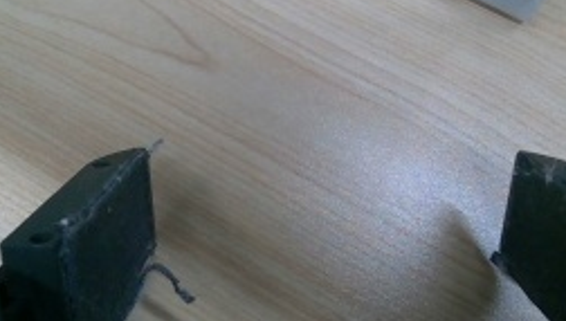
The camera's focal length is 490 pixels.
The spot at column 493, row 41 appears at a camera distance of 13 cm.
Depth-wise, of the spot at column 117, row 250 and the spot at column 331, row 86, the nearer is the spot at column 117, row 250.
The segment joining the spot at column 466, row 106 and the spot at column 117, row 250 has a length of 9 cm.
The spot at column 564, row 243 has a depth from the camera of 7 cm.
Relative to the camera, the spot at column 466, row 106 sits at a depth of 12 cm.
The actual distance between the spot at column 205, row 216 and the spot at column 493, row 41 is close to 9 cm.
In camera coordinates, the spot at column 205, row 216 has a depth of 11 cm.
